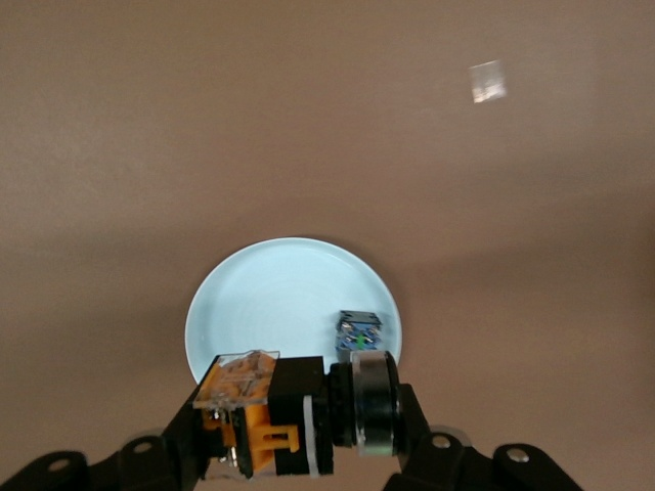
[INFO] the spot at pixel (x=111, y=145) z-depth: 32 centimeters
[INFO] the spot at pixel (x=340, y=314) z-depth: 35 centimeters
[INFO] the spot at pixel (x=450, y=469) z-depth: 10 centimeters
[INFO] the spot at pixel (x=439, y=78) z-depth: 32 centimeters
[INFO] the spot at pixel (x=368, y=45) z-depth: 31 centimeters
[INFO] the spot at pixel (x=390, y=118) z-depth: 33 centimeters
